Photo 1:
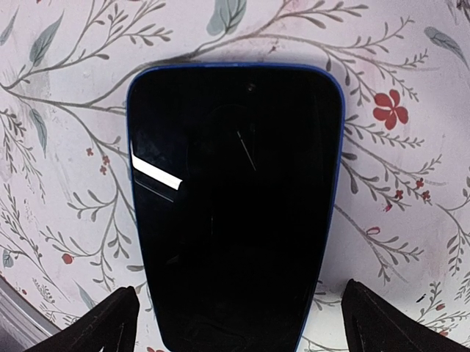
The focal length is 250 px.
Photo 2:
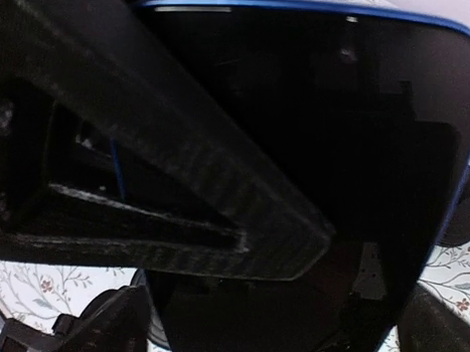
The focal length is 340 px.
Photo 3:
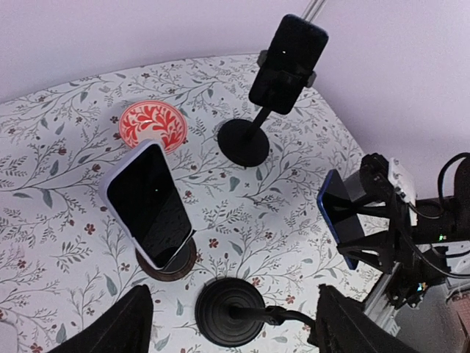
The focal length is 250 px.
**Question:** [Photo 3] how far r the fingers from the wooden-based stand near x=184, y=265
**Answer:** The wooden-based stand near x=184, y=265 is 28.2cm away.

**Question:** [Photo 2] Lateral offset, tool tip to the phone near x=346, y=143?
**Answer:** Looks like 1.4cm to the right.

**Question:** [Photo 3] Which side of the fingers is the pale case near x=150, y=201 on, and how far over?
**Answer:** 8.0cm to the left.

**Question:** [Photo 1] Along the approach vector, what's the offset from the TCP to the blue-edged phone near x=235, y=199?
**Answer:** 0.8cm.

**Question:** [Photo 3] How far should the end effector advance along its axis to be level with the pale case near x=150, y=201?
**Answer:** 13.6cm forward.

